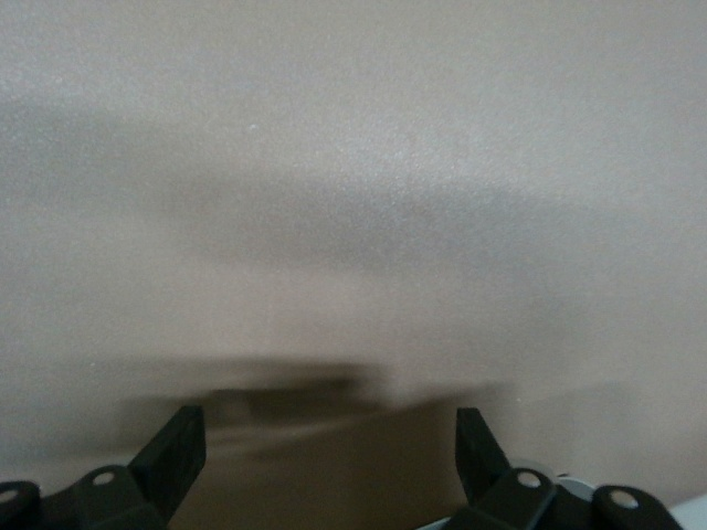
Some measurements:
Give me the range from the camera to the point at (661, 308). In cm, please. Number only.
21.7

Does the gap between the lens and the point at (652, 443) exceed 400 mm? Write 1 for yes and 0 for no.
0

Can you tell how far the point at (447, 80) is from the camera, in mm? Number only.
155

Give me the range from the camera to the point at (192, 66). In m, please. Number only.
0.130

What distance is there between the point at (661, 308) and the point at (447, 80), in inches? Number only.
6.4

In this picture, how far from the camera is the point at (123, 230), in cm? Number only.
13.5

